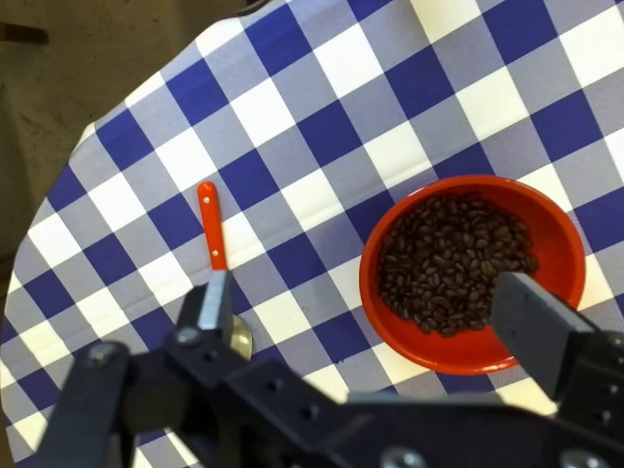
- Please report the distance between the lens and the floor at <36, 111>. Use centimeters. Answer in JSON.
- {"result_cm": 115.0}
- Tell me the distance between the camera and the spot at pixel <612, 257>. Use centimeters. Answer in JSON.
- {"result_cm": 42.0}
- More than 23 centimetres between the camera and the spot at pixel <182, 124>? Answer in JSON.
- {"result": true}
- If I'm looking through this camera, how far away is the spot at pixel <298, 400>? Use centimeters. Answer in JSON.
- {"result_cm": 8.8}
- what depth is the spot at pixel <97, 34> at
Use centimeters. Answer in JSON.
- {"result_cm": 108.3}
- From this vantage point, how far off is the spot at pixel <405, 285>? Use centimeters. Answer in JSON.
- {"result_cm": 41.5}
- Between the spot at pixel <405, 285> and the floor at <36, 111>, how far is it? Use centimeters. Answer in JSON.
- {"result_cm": 112.4}
